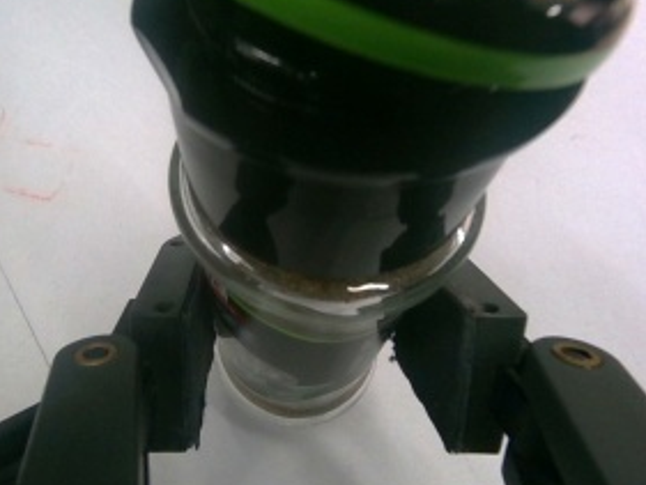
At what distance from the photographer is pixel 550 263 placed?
0.550ft

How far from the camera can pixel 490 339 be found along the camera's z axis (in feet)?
0.241

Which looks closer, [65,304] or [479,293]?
[479,293]

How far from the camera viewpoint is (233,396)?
0.135 meters

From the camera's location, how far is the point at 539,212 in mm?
177

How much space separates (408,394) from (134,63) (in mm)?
165

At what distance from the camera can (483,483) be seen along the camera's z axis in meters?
0.132

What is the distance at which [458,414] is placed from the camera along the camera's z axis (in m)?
0.076

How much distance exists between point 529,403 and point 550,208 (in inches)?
4.93

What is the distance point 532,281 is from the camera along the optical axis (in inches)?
6.45

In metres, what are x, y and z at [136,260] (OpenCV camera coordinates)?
(-0.060, 0.006, 0.155)

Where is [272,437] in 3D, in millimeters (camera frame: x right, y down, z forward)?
(-14, 52, 133)

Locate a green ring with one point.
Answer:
[417,44]

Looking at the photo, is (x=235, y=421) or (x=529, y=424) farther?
(x=235, y=421)

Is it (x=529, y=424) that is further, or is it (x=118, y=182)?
(x=118, y=182)

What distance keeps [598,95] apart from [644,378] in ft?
0.368

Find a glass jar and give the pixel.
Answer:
(313,311)

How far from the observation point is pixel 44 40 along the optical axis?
203mm

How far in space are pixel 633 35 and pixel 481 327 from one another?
0.702 feet
